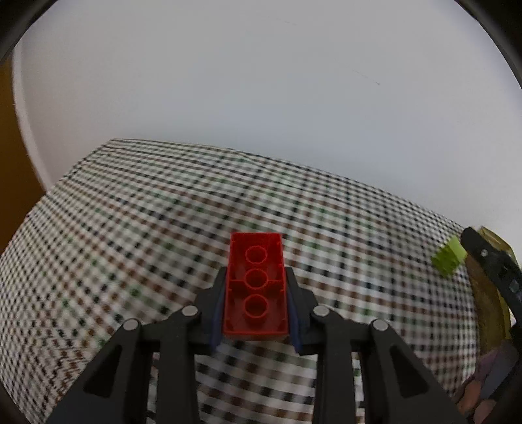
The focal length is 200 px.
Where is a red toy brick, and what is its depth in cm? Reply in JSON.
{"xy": [253, 317], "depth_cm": 9.0}
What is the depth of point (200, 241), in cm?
16.9
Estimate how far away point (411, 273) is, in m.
0.157
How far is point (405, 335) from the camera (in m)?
0.114
